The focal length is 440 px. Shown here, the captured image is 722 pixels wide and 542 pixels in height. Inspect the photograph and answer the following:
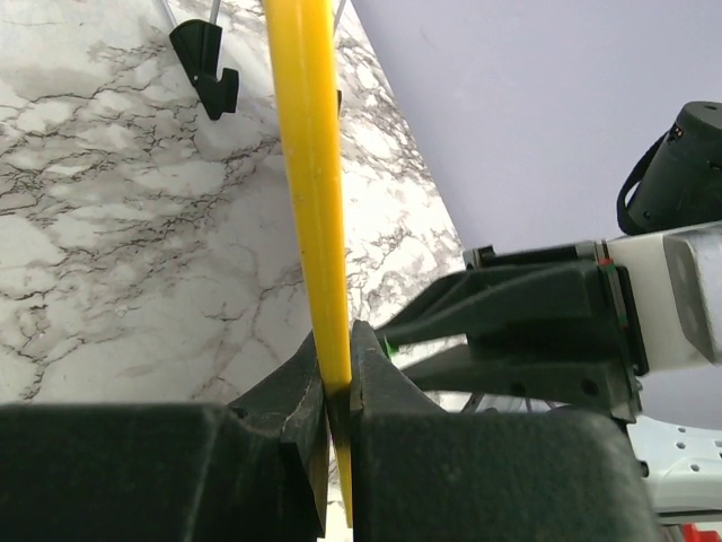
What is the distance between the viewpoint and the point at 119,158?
264 mm

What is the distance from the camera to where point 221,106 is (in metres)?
0.339

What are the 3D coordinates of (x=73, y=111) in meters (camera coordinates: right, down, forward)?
(-0.168, -0.095, 0.252)

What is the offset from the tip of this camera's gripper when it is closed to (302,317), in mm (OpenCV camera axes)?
(-41, 13, 193)

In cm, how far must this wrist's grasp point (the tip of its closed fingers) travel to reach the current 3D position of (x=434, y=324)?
7.6

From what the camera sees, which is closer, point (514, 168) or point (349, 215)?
point (349, 215)

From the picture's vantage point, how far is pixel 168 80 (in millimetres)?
319

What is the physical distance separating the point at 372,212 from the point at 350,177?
0.149 ft

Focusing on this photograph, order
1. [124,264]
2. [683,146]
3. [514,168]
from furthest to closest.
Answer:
[514,168] → [124,264] → [683,146]

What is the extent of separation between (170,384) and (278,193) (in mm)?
187

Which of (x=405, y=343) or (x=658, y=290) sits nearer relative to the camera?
(x=658, y=290)

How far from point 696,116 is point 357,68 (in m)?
0.482

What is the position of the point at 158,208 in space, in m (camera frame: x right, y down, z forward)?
(-0.128, -0.042, 0.274)

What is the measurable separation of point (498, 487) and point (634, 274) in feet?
0.602

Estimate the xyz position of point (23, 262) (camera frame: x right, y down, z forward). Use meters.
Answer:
(-0.160, -0.007, 0.205)

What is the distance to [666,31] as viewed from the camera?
1.717 ft

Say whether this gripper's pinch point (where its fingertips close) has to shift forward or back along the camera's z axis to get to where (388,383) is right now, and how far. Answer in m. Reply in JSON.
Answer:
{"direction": "back", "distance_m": 0.058}

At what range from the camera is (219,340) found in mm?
275

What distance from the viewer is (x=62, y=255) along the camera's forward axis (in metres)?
0.220

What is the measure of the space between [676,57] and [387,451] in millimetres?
676

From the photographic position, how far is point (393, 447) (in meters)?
0.034

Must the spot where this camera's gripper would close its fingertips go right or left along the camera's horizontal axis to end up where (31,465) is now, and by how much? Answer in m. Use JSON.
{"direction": "left", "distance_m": 0.019}

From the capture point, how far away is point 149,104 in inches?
11.72

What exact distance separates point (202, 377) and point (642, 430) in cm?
36.2

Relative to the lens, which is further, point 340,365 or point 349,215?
point 349,215

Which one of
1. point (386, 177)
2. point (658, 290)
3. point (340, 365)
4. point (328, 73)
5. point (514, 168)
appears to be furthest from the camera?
point (514, 168)

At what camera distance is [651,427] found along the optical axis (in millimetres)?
377
